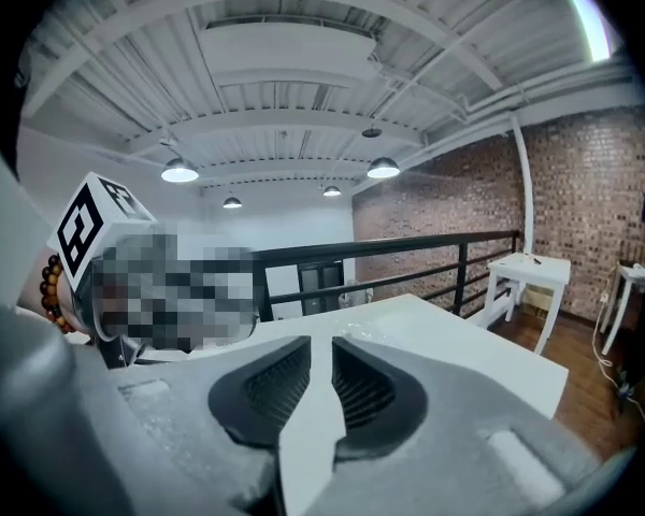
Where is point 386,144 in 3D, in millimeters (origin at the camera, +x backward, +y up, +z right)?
(-3136, 2601, 1471)

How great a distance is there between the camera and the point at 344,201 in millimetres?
6050

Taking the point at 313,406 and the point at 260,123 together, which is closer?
the point at 313,406

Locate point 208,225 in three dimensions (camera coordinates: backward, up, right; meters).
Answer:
(-4.862, 1.127, -3.947)

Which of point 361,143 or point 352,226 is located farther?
point 352,226

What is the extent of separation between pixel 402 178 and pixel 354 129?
201.2 centimetres

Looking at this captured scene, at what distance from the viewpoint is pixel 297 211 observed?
5.638 meters

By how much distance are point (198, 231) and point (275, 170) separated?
11.075 ft

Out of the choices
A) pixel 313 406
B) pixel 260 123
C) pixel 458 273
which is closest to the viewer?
pixel 313 406

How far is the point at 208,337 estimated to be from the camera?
0.330 feet

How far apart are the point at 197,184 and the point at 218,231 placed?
175.5 centimetres

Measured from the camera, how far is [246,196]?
5136 millimetres

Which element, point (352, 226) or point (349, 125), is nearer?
point (349, 125)

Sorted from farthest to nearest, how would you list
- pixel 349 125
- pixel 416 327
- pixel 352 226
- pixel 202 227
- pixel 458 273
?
pixel 352 226, pixel 202 227, pixel 349 125, pixel 458 273, pixel 416 327

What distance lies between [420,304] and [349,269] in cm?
614.4

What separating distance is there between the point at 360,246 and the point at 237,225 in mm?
5533

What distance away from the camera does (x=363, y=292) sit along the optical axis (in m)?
6.326

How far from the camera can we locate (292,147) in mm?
3178

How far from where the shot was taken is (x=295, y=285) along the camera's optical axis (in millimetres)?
5978

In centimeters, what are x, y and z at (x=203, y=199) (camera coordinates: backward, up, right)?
(-475.6, 205.0, -416.1)

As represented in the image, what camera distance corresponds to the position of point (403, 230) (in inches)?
149.09

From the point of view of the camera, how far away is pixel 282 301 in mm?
718

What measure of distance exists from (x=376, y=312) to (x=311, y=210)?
18.381 ft
